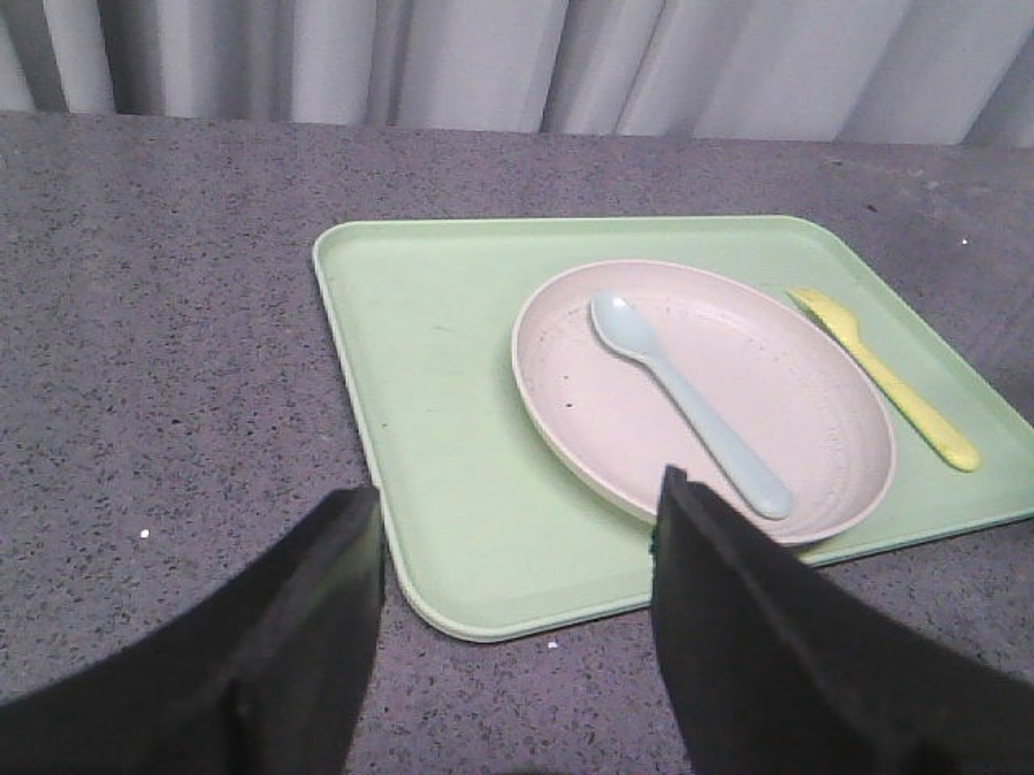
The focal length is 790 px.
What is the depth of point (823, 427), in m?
0.423
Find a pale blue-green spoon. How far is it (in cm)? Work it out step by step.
Pixel: (687, 404)
Endpoints: (593, 296), (788, 513)
Span in the image = sqrt((788 - 593)**2 + (513 - 296)**2) = 292 px
Actual span ~ 15.9 cm
Depth = focal length * actual span / span in the image = 790 * 15.9 / 292 = 43.0 cm
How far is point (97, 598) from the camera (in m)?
0.286
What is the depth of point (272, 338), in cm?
40.1
